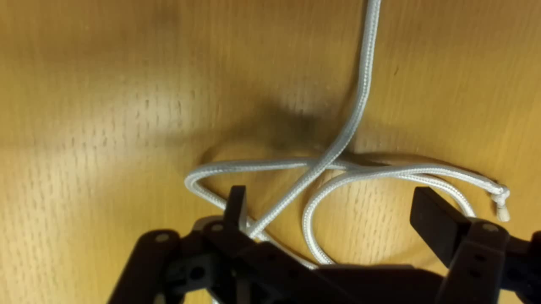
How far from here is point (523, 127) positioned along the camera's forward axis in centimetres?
20.7

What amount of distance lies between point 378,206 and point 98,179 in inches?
6.91

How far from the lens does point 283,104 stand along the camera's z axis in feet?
0.588

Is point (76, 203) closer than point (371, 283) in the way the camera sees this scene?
No

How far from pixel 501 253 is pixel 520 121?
15.6cm

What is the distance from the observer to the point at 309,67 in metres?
0.175

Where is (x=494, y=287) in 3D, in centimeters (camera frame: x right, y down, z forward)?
(5.7, 3.4, 8.0)

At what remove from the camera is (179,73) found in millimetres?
166

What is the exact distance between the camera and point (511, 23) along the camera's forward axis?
0.184 m

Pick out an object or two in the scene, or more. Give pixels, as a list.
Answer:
- rope (366, 69)

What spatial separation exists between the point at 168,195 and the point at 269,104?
3.19 inches

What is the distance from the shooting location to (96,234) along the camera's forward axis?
186 mm

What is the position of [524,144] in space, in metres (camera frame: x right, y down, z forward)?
(0.172, -0.006, 0.212)

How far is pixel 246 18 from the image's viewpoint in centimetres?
16.3

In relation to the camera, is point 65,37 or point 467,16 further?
point 467,16

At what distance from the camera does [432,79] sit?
0.616 feet

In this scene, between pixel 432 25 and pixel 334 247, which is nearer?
pixel 432 25

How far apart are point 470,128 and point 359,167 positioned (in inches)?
3.04
